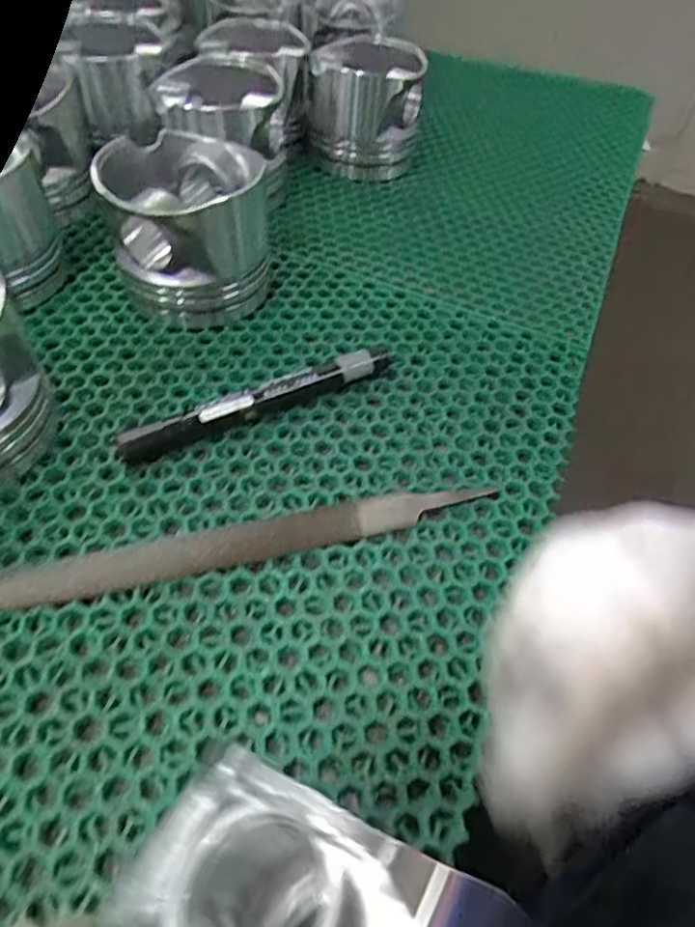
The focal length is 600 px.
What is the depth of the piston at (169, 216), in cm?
34.2
